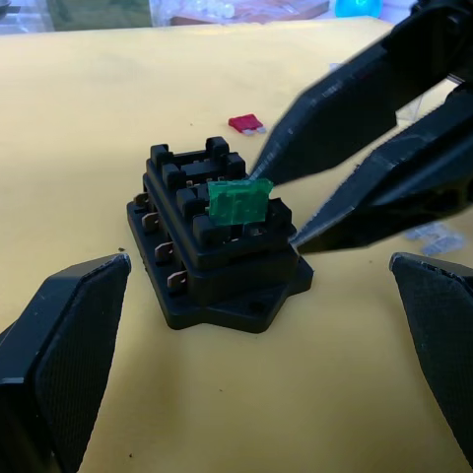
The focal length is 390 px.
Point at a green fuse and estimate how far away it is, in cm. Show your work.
Location: (240, 200)
Edge pixels: (209, 204), (268, 201)
Size in pixels = sqrt((268 - 209)^2 + (204 - 201)^2) = 59 px
Actual size ≈ 1.8 cm
Distance = focal length * actual size / size in pixels = 390 * 1.8 / 59 = 11.9 cm
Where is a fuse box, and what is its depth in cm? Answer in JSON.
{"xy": [216, 241], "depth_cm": 11.3}
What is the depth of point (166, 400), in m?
0.103
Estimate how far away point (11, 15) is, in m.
0.502
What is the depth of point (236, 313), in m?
0.119
